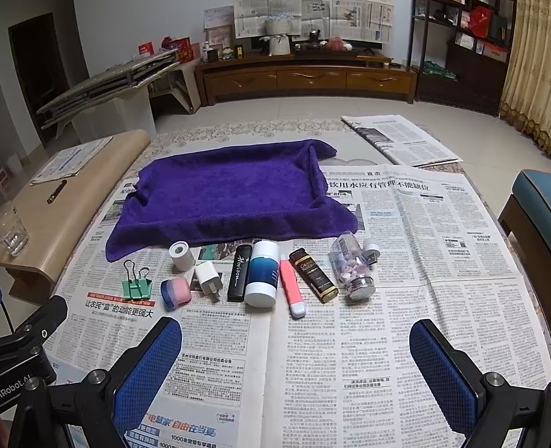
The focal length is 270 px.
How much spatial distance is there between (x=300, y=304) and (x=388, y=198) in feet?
0.805

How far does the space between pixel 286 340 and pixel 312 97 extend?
2.145 m

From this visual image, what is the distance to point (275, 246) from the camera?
0.327 metres

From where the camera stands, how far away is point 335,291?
0.298 m

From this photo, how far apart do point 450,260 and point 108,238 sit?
1.715ft

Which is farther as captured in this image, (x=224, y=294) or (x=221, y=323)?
(x=224, y=294)

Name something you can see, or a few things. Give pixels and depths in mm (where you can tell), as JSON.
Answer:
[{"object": "pink tube", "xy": [292, 289], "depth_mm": 301}, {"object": "dark lighter", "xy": [312, 279], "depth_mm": 311}, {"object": "white-and-blue bottle", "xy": [263, 279], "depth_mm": 289}, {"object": "purple towel", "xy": [229, 194], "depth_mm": 454}, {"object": "clear pill bottle", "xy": [351, 266]}]

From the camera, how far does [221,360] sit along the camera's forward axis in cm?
25.7

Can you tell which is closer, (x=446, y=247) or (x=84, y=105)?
(x=446, y=247)

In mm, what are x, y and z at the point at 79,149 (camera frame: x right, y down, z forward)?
(-612, -241, 652)

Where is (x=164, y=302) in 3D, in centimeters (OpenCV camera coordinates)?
(-14.4, 9.8, 31.5)

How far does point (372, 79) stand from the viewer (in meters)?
1.875

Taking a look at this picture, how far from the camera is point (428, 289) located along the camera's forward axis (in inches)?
11.36

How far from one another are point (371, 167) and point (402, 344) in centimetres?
34.3

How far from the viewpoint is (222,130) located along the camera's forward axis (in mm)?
677

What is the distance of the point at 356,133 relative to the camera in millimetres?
601

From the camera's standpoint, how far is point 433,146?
54.6cm

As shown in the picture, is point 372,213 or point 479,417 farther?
point 372,213
